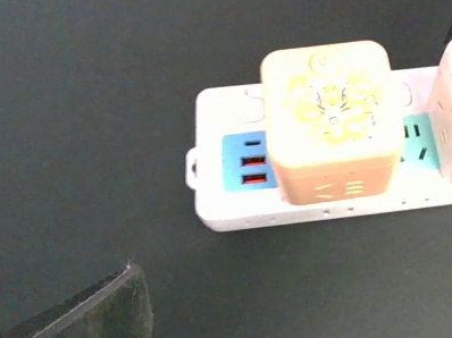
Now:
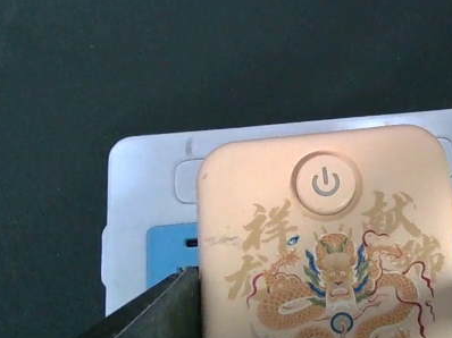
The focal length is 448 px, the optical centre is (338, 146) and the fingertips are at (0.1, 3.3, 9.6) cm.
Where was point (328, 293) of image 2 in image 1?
[327, 108]
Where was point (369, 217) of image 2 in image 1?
[347, 77]
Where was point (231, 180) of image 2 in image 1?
[278, 63]
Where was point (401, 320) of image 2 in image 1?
[364, 119]
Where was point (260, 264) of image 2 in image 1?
[294, 97]
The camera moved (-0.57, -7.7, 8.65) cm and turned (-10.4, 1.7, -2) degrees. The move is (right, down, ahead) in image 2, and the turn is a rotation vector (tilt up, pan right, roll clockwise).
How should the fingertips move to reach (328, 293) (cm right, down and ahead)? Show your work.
Same point in image 1: (327, 108)
Lens distortion: small
Without the rotation = (327, 108) rotated by (10.4, -1.7, 2) degrees = (316, 23)
Parallax in y = 23 - 293 = -270 px
Pixels from centre = 23 - 146 = -123 px
Depth = (focal length * move down - pixels from centre * move ahead) / parallax = (448 * (-7.7) - (-123) * 8.65) / (-270) = (-3449.6 - (-1063.95)) / (-270) = -2385.65 / (-270) = 8.8 cm
Right of the camera = (x - centre x) * depth / focal length = (328 - 338) * 8.8 / 448 = -0.2 cm
Down from the camera = (y - centre y) * depth / focal length = (293 - 146) * 8.8 / 448 = 2.9 cm
From the fingertips = (right, down, depth) - fingertips = (-0.2, 2.9, 8.8) - (0.1, 3.3, 9.6) = (-0.3, -0.4, -0.8) cm
Between the fingers? yes
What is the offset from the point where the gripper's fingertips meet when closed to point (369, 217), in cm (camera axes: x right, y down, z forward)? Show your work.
Same point in image 1: (347, 77)
Lens distortion: small
Without the rotation = (347, 77) rotated by (10.4, -1.7, 2) degrees = (338, -9)
Parallax in y = -9 - 217 = -226 px
Pixels from centre = -9 - 146 = -155 px
Depth = (focal length * move down - pixels from centre * move ahead) / parallax = (448 * (-7.7) - (-155) * 8.65) / (-226) = (-3449.6 - (-1340.75)) / (-226) = -2108.85 / (-226) = 9.3 cm
Right of the camera = (x - centre x) * depth / focal length = (369 - 338) * 9.3 / 448 = 0.6 cm
Down from the camera = (y - centre y) * depth / focal length = (217 - 146) * 9.3 / 448 = 1.5 cm
From the fingertips = (right, down, depth) - fingertips = (0.6, 1.5, 9.3) - (0.1, 3.3, 9.6) = (0.5, -1.8, -0.3) cm
Between the fingers? maybe
